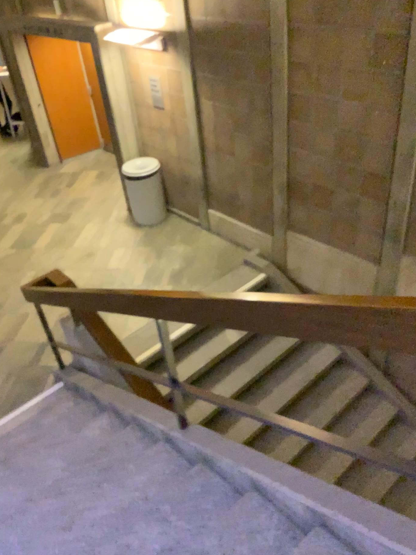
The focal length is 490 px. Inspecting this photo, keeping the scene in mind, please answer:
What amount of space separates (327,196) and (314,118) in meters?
0.69

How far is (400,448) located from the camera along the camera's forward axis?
4140 mm

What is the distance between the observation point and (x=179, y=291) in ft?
6.10

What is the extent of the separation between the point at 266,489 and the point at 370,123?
2840mm

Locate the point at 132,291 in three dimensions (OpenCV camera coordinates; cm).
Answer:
(-33, 6, 214)

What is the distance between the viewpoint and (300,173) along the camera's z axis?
445 centimetres

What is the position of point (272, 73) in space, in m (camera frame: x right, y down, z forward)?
(0.55, -1.73, 4.09)

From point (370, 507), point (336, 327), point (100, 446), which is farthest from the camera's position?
point (100, 446)

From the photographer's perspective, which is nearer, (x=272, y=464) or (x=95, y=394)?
(x=272, y=464)

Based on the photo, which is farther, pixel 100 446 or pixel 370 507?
pixel 100 446

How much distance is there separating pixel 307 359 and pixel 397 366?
0.95m

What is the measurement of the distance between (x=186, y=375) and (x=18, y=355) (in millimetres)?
1585

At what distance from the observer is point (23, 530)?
234cm

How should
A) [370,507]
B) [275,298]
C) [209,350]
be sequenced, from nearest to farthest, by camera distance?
[275,298]
[370,507]
[209,350]

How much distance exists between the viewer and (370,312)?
105 cm

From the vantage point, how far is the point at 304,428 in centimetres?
164

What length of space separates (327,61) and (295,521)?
3.22m

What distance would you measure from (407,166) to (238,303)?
2638 millimetres

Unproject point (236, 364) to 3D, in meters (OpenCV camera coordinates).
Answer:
(0.26, 0.80, 4.52)

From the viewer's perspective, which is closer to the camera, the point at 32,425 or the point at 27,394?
the point at 32,425

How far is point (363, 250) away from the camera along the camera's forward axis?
14.1ft

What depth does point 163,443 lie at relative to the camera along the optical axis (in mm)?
2553

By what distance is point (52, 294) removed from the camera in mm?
2755
